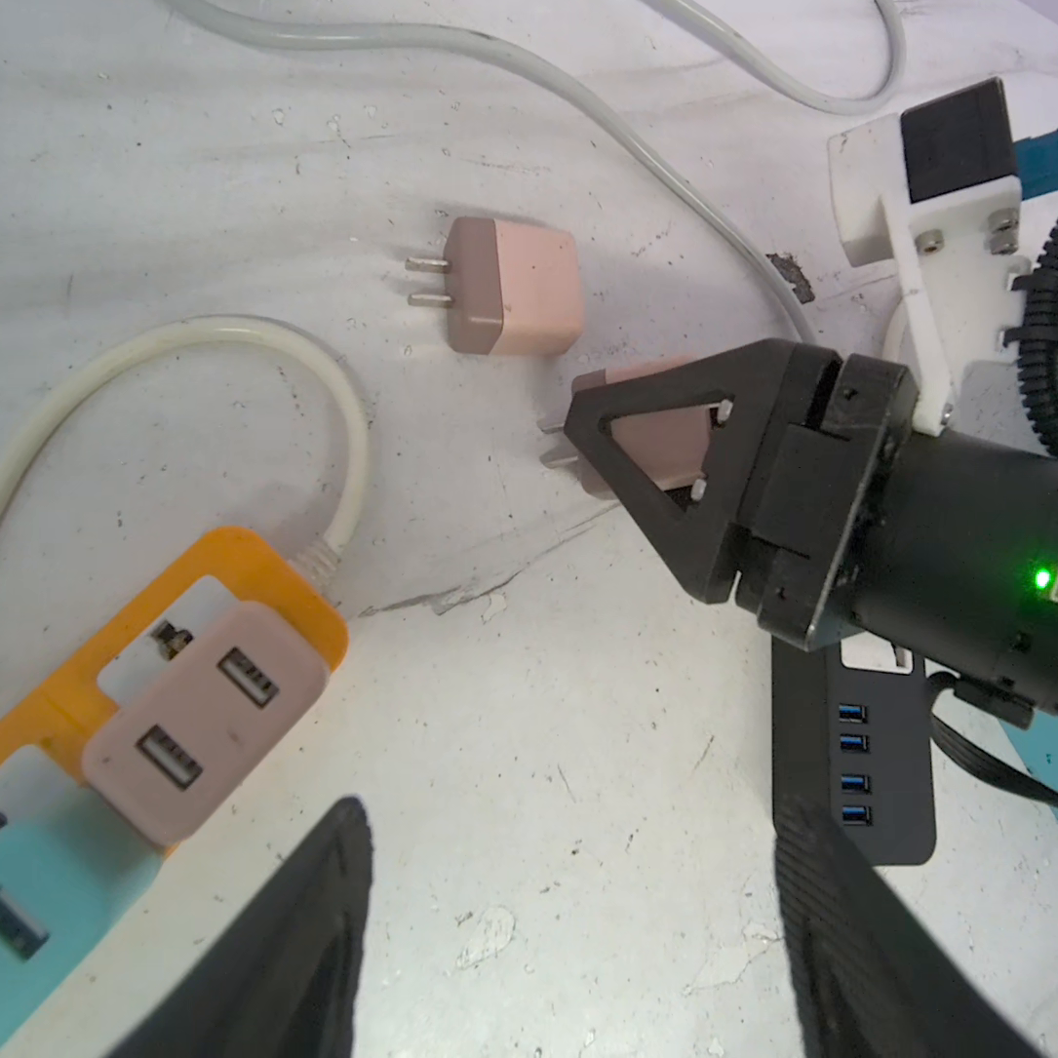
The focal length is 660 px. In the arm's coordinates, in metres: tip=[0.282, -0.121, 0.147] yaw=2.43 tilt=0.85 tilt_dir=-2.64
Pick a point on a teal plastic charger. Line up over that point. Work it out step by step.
Teal plastic charger: at (19, 914)
Going straight down, the gripper lands at: (427, 763)
Offset right in the picture ≈ -0.080 m
Offset up in the picture ≈ -0.013 m
Picture right, in the arm's axes = (cos(yaw), sin(yaw)) = (cos(2.43), sin(2.43)) = (-0.757, 0.653)
Picture up, in the arm's axes = (-sin(yaw), cos(yaw)) = (-0.653, -0.757)
Move = offset right × picture right + offset up × picture up = -0.080 × (-0.757, 0.653) + (-0.013) × (-0.653, -0.757) = (0.069, -0.042) m
New position = tip + move = (0.282, -0.121) + (0.069, -0.042) = (0.351, -0.163) m
Length of the move = √(0.069² + (-0.042)²) = 0.081 m
Lined up to begin with (within 0.02 m)? 0.081 ≥ 0.02, so no
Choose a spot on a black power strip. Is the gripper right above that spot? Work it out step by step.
Black power strip: at (850, 723)
Going straight down, the gripper lands at: (427, 763)
Offset right in the picture ≈ 0.145 m
Offset up in the picture ≈ 0.009 m
Picture right, in the arm's axes = (cos(yaw), sin(yaw)) = (cos(2.43), sin(2.43)) = (-0.757, 0.653)
Picture up, in the arm's axes = (-sin(yaw), cos(yaw)) = (-0.653, -0.757)
Move = offset right × picture right + offset up × picture up = 0.145 × (-0.757, 0.653) + 0.009 × (-0.653, -0.757) = (-0.116, 0.088) m
New position = tip + move = (0.282, -0.121) + (-0.116, 0.088) = (0.166, -0.033) m
Length of the move = √((-0.116)² + 0.088²) = 0.146 m
Lined up (within 0.02 m)? 0.146 ≥ 0.02, so no
